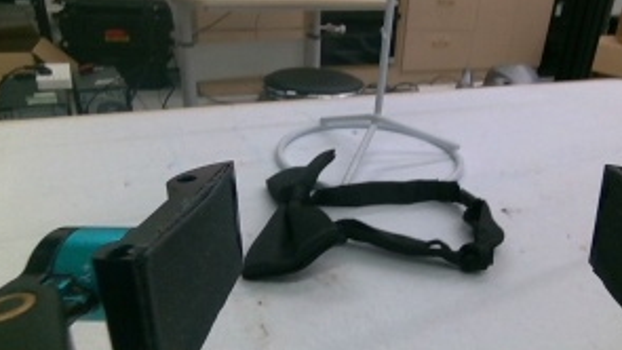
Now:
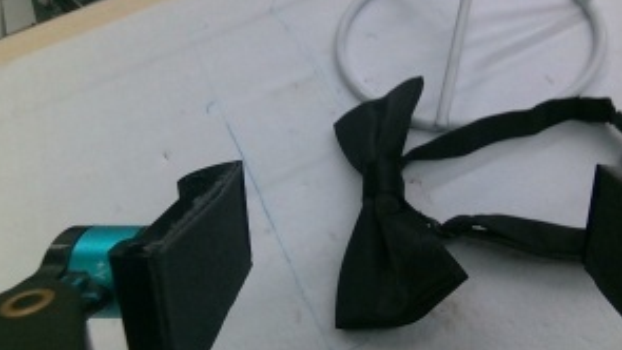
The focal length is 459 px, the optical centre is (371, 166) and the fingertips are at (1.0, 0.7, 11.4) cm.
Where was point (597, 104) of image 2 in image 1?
[450, 186]
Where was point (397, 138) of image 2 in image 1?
[311, 176]
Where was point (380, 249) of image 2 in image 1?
[286, 232]
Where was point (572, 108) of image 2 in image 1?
[433, 190]
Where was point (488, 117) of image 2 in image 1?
[375, 181]
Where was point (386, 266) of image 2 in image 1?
[288, 236]
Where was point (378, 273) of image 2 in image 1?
[281, 245]
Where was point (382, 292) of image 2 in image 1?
[282, 249]
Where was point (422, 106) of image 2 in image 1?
[332, 175]
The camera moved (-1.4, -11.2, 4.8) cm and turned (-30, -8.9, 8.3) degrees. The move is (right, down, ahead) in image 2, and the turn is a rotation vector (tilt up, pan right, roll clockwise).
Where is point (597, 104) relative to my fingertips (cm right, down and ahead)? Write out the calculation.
In image 1: (450, 186)
Lens distortion: small
Corrected for the turn = (450, 186) rotated by (30, 8.9, -8.3) degrees = (527, -99)
Parallax in y = -99 - 104 = -203 px
Pixels from centre = -99 - 166 = -265 px
Depth = (focal length * move down - pixels from centre * move ahead) / parallax = (459 * (-11.2) - (-265) * 4.8) / (-203) = (-5140.8 - (-1272)) / (-203) = -3868.8 / (-203) = 19.1 cm
Right of the camera = (x - centre x) * depth / focal length = (597 - 371) * 19.1 / 459 = 9.4 cm
Down from the camera = (y - centre y) * depth / focal length = (104 - 166) * 19.1 / 459 = -2.6 cm
Offset = (right, down, depth) - fingertips = (9.4, -2.6, 19.1) - (1.0, 0.7, 11.4) = (8.4, -3.3, 7.7) cm
Is that point where the fingertips would close? no
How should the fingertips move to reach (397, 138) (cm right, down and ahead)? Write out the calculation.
In image 1: (311, 176)
Lens distortion: small
Corrected for the turn = (311, 176) rotated by (30, 8.9, -8.3) degrees = (364, -79)
Parallax in y = -79 - 138 = -217 px
Pixels from centre = -79 - 166 = -245 px
Depth = (focal length * move down - pixels from centre * move ahead) / parallax = (459 * (-11.2) - (-245) * 4.8) / (-217) = (-5140.8 - (-1176)) / (-217) = -3964.8 / (-217) = 18.3 cm
Right of the camera = (x - centre x) * depth / focal length = (397 - 371) * 18.3 / 459 = 1.0 cm
Down from the camera = (y - centre y) * depth / focal length = (138 - 166) * 18.3 / 459 = -1.1 cm
Offset = (right, down, depth) - fingertips = (1.0, -1.1, 18.3) - (1.0, 0.7, 11.4) = (0.0, -1.8, 6.9) cm
Is that point where the fingertips would close? no
